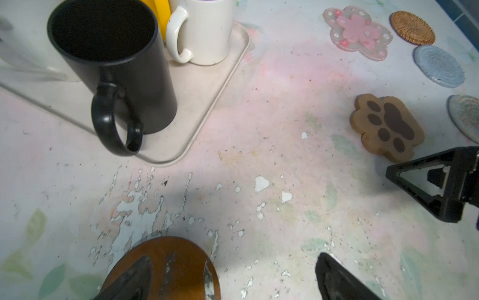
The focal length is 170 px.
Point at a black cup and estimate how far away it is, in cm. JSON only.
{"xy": [111, 64], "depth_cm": 12.3}
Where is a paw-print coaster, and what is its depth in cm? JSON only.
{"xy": [386, 127], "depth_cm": 27.6}
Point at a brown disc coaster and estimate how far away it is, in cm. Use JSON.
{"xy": [176, 267], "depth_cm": 16.5}
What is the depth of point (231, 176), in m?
0.213
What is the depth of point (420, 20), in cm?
40.7
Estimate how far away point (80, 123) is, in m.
0.206
